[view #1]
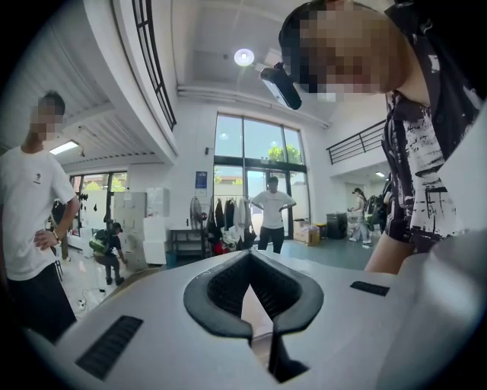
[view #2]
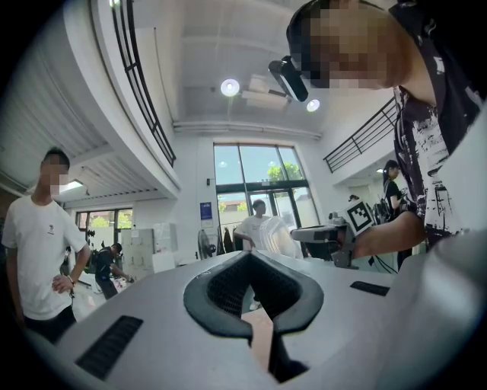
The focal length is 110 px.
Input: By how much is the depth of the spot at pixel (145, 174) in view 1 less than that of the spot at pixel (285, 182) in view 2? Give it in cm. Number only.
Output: 180
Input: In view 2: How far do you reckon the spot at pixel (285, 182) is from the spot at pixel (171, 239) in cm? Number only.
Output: 434
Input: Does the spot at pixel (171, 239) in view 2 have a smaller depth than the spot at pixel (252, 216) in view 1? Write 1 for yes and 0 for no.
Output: 1
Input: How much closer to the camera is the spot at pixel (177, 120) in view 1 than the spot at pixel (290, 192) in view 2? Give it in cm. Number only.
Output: 132
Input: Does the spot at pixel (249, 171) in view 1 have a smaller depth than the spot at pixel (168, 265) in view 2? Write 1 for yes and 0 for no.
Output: 0
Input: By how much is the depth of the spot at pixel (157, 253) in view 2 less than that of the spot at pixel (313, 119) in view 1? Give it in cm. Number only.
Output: 223
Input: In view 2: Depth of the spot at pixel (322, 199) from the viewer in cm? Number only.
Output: 438
